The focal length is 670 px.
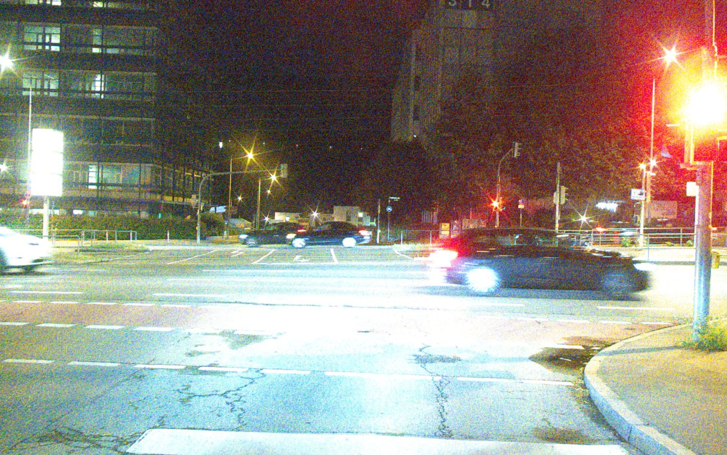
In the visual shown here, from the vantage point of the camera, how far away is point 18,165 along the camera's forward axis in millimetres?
58802

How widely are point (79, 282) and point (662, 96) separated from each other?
45.0m

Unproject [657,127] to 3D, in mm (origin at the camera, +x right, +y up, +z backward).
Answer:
(21798, 7084, -49117)

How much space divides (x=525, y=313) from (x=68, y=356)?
7.72 metres

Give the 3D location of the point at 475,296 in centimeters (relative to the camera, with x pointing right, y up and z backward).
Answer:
(244, -142, -1453)

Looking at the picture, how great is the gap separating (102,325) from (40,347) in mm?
1713

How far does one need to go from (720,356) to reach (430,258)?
731 cm

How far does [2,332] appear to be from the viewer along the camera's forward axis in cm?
898

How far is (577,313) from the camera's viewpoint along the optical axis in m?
12.2

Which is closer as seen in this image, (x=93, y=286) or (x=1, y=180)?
(x=93, y=286)

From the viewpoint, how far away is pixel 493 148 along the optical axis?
2091 inches

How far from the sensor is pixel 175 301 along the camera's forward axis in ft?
41.7

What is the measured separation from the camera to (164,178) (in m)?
60.0

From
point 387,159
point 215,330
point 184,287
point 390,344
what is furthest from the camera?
point 387,159

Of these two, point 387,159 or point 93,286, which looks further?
point 387,159

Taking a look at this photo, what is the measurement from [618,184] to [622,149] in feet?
8.38

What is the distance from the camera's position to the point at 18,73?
5834 cm

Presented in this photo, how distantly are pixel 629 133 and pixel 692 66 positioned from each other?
6.88 m

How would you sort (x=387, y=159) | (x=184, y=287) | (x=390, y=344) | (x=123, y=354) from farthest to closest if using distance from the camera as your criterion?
(x=387, y=159) > (x=184, y=287) > (x=390, y=344) > (x=123, y=354)

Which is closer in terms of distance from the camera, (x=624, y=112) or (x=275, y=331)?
(x=275, y=331)

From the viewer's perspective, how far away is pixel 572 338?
9594mm

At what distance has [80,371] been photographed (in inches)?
265

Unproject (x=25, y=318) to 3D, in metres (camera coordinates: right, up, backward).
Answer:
(-5.10, -1.31, -10.18)
